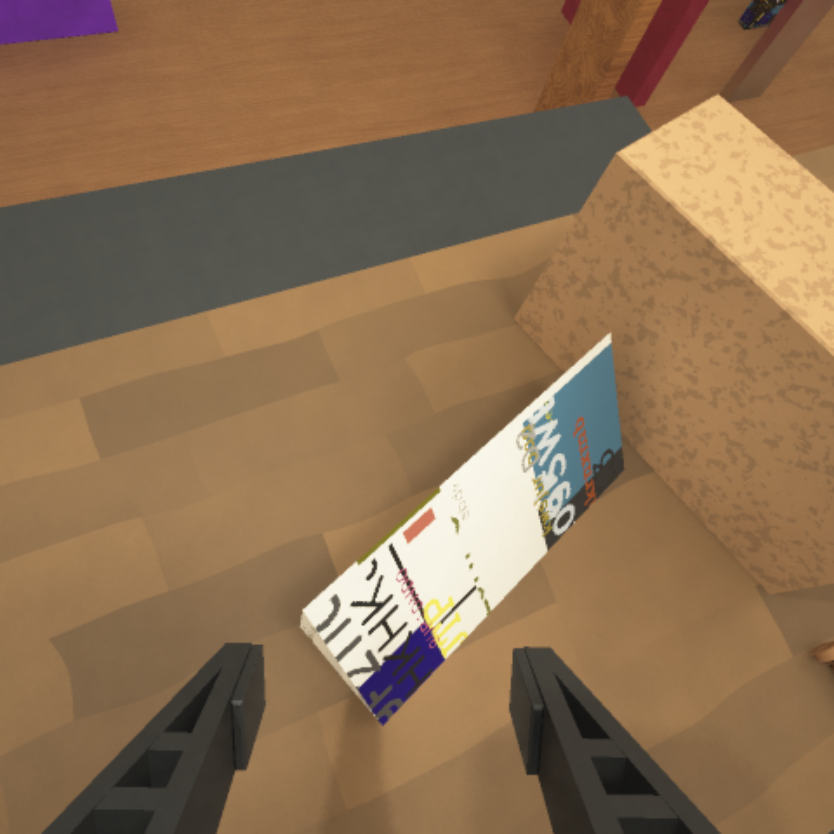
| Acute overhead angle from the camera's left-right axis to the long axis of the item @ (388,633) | 44 deg |
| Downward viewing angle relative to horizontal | 64 deg |
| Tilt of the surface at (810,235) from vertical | 90 deg |
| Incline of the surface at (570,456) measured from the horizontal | 52 deg |
